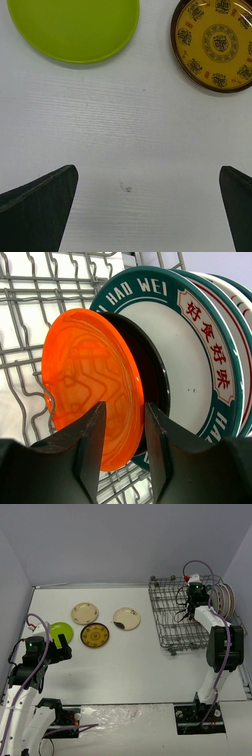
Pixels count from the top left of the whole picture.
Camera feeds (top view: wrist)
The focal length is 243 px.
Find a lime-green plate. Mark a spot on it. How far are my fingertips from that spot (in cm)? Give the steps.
Where the fingertips would meet: at (148, 170), depth ~ 14.9 cm
Lime-green plate: at (73, 22), depth ~ 29.7 cm
Forward = object depth - fingertip depth = 29.7 - 14.9 = 14.8 cm
Right of the fingertips ~ -9.8 cm
Down from the fingertips ~ -16.6 cm
Distance = sqrt(forward**2 + right**2 + down**2) = sqrt(14.8**2 + (-9.8)**2 + (-16.6)**2) = 24.3 cm
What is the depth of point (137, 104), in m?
0.315
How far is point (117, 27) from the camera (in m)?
0.306
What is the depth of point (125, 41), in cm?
29.9
